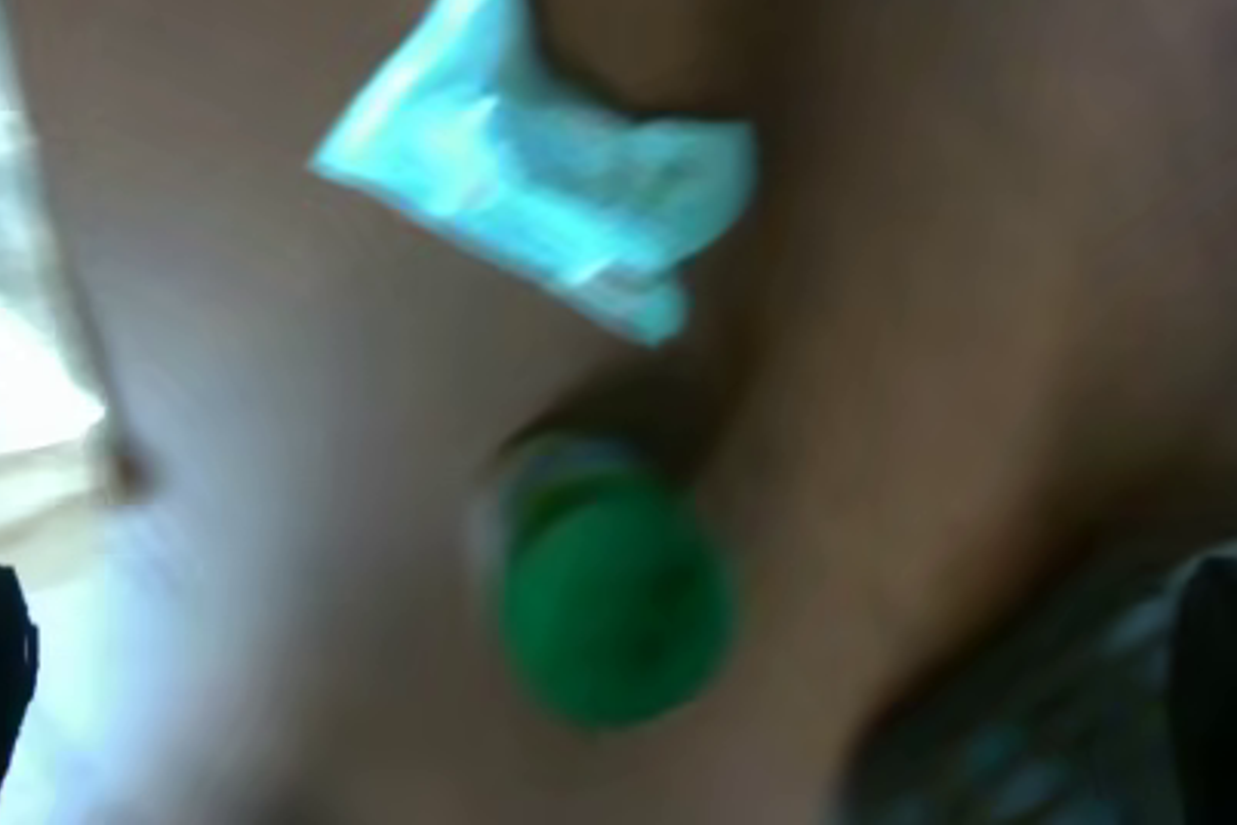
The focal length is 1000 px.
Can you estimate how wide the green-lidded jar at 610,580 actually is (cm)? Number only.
6.3
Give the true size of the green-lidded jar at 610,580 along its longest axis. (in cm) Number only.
9.7
